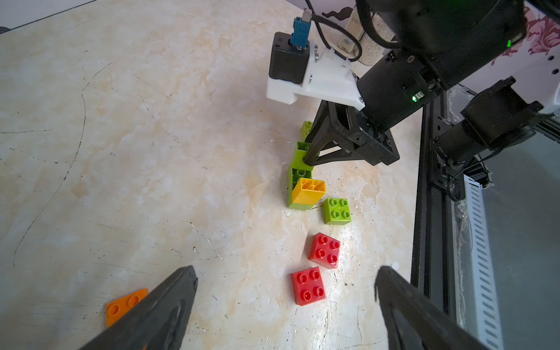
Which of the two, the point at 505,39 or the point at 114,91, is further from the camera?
the point at 114,91

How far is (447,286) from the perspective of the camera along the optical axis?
0.927ft

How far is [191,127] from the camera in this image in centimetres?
30.3

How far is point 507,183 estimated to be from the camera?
42.3 cm

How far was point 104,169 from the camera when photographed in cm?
24.5

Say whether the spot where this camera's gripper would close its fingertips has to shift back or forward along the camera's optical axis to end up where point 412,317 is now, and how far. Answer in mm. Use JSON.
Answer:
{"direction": "back", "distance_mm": 23}

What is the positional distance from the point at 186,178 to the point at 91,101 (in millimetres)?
181

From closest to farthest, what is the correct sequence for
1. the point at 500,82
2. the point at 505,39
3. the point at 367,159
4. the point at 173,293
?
the point at 173,293 < the point at 505,39 < the point at 367,159 < the point at 500,82

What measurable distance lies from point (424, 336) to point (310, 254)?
7.73 inches

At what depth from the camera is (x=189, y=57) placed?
1.220 feet

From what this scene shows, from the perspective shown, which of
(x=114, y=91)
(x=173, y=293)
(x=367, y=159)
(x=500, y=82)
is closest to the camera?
(x=173, y=293)

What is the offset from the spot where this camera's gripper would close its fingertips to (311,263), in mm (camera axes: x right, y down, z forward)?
(38, 66, 159)

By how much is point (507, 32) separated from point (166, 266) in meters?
0.344

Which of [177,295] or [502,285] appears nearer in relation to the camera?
[177,295]

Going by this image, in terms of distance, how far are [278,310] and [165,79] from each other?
368 millimetres

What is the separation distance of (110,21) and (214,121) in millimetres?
286

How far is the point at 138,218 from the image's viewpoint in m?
0.230

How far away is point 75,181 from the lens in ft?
0.760

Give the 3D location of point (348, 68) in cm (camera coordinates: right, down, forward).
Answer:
(6.1, -8.4, 17.9)

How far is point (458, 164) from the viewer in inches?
15.00

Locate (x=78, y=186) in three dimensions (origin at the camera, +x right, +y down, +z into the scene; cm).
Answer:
(-24.1, 2.2, 23.0)

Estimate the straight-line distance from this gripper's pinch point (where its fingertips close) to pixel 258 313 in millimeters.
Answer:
159

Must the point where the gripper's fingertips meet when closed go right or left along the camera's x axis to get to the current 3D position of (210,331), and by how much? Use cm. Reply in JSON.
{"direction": "left", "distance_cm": 7.4}

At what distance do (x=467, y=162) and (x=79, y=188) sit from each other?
62.0 centimetres

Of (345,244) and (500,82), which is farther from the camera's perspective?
(500,82)

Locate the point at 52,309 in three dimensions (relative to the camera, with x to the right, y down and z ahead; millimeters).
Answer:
(-212, 123, 180)

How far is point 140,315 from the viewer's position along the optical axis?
0.064m
